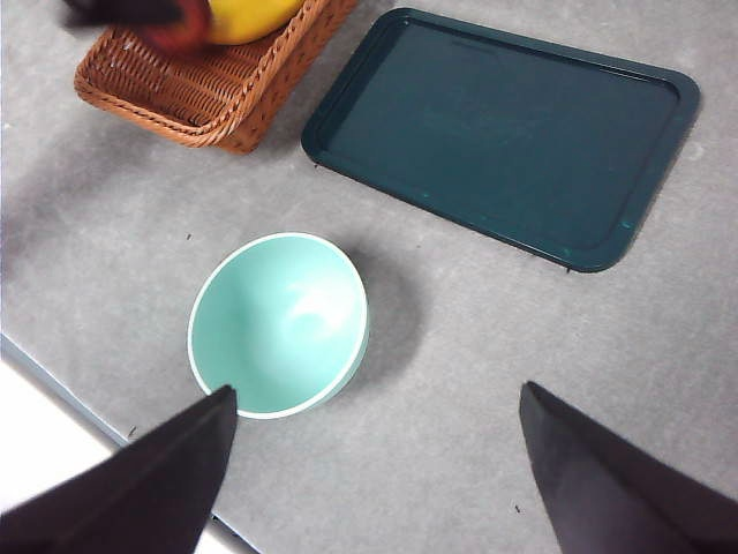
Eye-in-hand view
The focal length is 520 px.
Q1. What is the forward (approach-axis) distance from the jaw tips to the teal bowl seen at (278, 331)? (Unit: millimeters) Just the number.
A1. 237

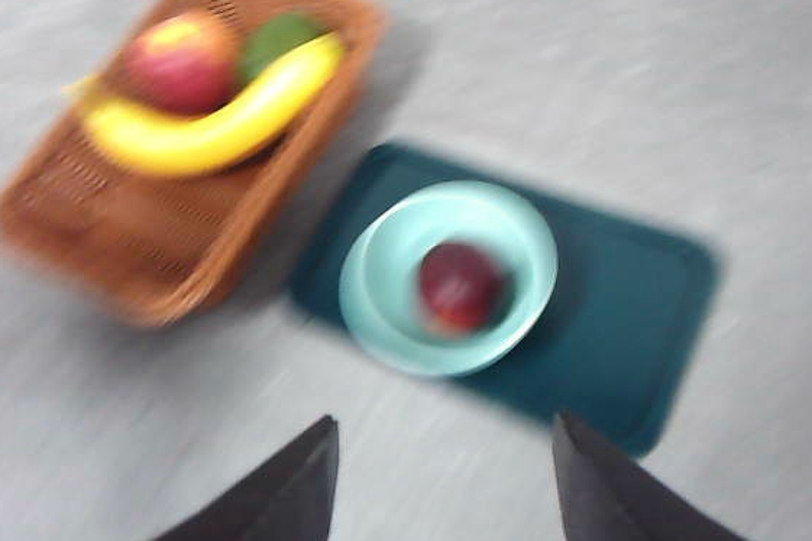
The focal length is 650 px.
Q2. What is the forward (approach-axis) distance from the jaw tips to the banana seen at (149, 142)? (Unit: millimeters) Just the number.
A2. 376

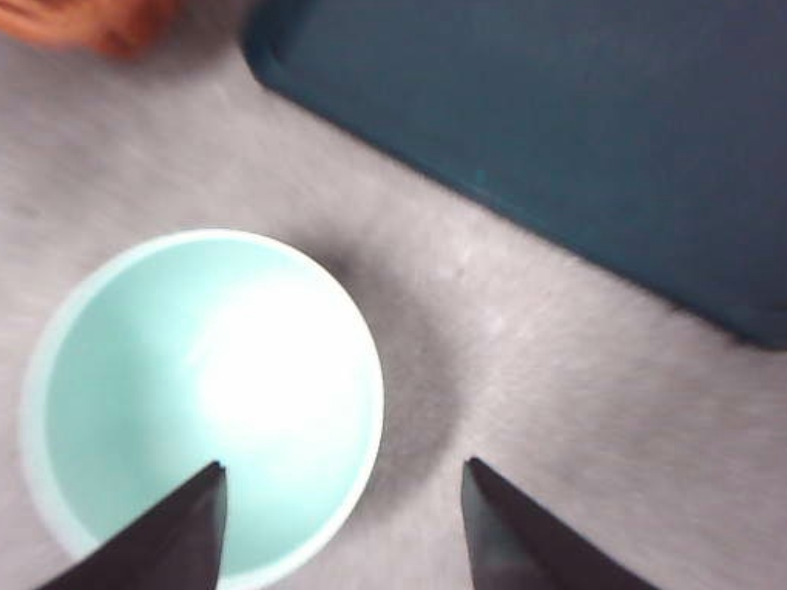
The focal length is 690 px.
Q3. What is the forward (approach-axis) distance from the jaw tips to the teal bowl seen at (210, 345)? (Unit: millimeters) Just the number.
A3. 160

